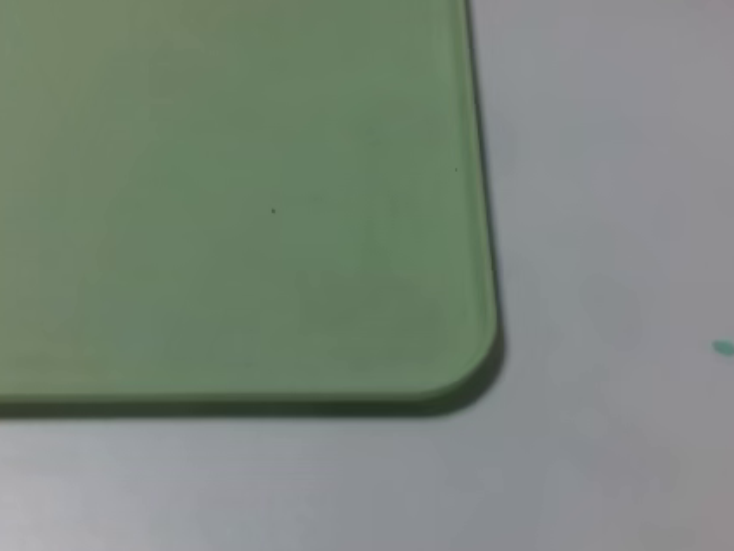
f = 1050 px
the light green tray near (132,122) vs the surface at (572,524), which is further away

The light green tray near (132,122)

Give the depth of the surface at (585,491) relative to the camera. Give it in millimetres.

357 millimetres

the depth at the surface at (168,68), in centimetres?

44.2 centimetres

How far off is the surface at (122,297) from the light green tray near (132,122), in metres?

0.083 metres

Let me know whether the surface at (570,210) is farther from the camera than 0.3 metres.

Yep

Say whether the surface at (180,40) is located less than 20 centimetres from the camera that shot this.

Nope

